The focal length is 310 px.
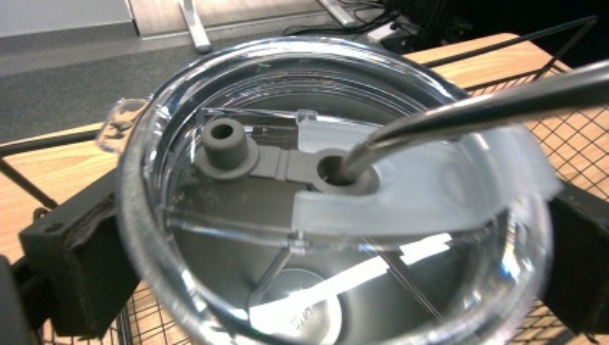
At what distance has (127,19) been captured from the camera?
4.604 ft

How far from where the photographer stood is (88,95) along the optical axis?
46.72 inches

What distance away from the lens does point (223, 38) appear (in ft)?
4.911

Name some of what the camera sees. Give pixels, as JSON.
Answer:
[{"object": "steel tumbler", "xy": [302, 316]}, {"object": "metal straw", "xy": [460, 114]}, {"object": "clear lid", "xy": [237, 86]}]

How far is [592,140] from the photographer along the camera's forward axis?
0.323m

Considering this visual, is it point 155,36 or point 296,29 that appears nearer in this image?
point 155,36

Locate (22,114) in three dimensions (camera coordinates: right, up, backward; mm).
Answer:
(-1004, 206, -1103)

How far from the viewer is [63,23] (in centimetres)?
132.5

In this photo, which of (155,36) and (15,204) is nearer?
(15,204)

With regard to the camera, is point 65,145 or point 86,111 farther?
point 86,111

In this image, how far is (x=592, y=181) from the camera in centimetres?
28.7

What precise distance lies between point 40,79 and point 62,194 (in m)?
1.348

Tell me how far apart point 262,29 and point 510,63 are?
1398mm

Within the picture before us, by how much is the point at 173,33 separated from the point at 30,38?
1.864ft

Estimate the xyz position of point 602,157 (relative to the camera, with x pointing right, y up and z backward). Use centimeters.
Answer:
(29.7, 1.4, -30.6)

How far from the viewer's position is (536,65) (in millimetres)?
400

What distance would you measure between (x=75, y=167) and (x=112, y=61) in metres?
1.320

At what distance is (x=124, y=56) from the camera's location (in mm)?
1339
